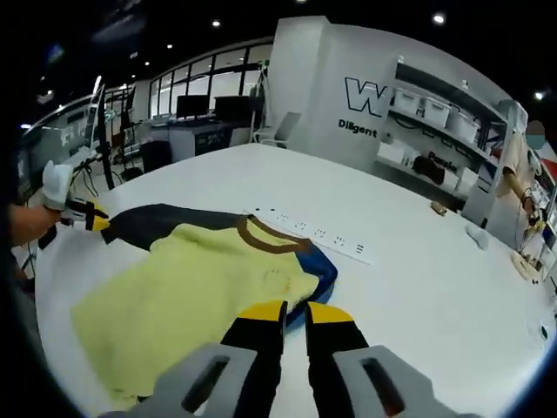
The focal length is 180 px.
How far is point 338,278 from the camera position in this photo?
267mm

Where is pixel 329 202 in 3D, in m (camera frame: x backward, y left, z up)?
(-0.480, -0.107, 0.042)

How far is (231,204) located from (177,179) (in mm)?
241

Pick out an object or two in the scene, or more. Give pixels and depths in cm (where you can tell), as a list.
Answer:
- shirt [191, 292]: 18.7 cm
- brown collar [268, 239]: 31.8 cm
- blue sleeve [320, 277]: 25.0 cm
- long clear strip [318, 235]

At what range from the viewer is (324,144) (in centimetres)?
238.1

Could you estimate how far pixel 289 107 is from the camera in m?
2.070

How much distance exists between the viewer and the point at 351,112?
6.639ft

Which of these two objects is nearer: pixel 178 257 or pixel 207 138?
pixel 178 257

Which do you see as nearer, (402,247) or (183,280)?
(183,280)

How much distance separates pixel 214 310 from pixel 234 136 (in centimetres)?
240.5

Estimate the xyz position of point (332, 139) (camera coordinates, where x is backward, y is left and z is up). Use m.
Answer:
(-2.297, -0.595, 1.071)

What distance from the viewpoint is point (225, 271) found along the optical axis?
234 millimetres

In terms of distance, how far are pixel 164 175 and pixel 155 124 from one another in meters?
2.497

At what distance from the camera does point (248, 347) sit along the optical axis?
6.1 centimetres

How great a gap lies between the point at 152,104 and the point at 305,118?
18.804 ft

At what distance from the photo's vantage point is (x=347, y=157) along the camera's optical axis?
2.308 metres

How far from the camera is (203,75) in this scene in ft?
10.097

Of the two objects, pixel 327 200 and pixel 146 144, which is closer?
pixel 327 200
